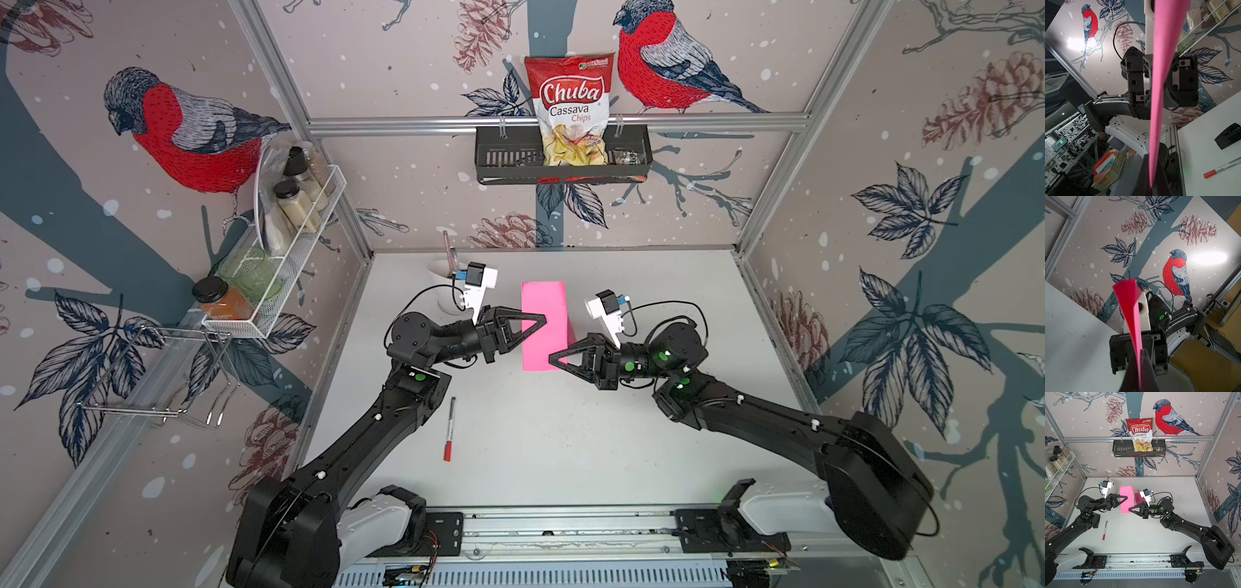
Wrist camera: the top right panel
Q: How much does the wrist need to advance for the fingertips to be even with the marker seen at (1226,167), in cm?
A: roughly 15.5cm
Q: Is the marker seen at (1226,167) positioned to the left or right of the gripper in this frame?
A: right
